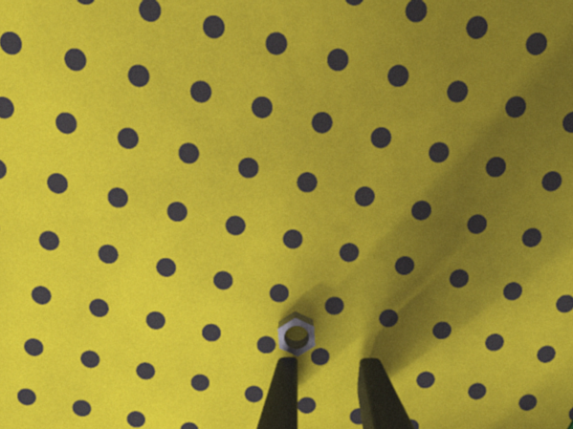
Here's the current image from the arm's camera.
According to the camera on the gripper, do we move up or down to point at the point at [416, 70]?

Up.

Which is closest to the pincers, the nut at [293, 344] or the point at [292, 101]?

The nut at [293, 344].

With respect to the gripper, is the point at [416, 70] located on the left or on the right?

Right.

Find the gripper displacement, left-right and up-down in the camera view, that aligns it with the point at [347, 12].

0.004 meters right and 0.091 meters up.

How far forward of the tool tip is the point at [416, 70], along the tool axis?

Approx. 0.023 meters.

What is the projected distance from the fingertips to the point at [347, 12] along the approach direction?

Approx. 0.026 meters.

